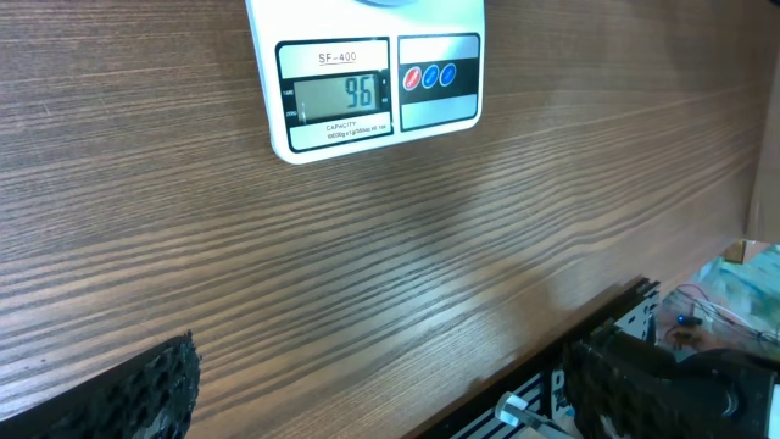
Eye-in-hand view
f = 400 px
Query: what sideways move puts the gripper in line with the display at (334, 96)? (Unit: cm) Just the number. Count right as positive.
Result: -3.0
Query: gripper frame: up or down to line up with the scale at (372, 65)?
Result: up
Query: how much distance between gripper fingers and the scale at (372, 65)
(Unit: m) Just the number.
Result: 0.173
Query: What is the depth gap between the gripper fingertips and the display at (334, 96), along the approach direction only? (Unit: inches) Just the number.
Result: 5.9
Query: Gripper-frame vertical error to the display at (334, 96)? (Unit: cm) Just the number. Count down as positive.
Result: -3.8
